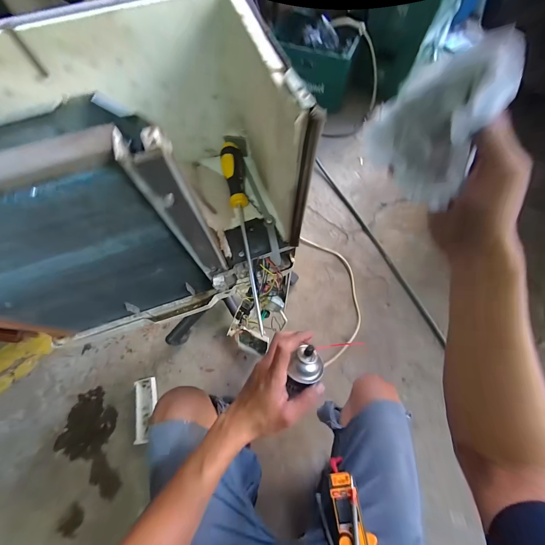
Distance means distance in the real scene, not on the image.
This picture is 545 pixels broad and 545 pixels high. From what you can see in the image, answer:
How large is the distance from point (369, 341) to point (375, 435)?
0.434 meters

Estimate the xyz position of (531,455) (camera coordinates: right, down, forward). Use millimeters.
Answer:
(271, 192, 255)

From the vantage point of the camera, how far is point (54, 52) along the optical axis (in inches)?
9.92

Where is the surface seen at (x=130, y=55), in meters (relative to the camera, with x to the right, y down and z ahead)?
(-0.160, -0.244, 0.274)

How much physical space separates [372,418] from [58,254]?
0.602 metres

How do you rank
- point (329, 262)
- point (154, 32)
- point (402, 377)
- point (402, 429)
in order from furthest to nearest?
point (329, 262) > point (402, 377) > point (402, 429) > point (154, 32)

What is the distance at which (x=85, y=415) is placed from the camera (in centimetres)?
82.5

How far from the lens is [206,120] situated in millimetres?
368

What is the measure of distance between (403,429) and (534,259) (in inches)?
36.86

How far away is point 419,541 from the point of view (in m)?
0.427

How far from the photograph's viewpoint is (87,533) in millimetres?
724

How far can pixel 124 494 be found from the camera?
29.53 inches

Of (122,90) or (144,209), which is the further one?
(122,90)

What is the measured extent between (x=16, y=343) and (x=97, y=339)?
0.294 metres

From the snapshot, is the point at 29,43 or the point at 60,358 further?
the point at 60,358

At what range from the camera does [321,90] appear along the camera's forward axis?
1.250 meters

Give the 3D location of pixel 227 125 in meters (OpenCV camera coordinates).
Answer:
(-0.070, -0.230, 0.383)

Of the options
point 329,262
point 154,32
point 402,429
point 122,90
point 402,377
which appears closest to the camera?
point 154,32

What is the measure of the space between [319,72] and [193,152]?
1.174m

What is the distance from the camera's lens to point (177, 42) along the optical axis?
0.899ft

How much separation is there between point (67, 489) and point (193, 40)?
116.2cm

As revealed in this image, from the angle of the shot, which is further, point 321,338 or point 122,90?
point 321,338

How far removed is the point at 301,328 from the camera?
914 millimetres
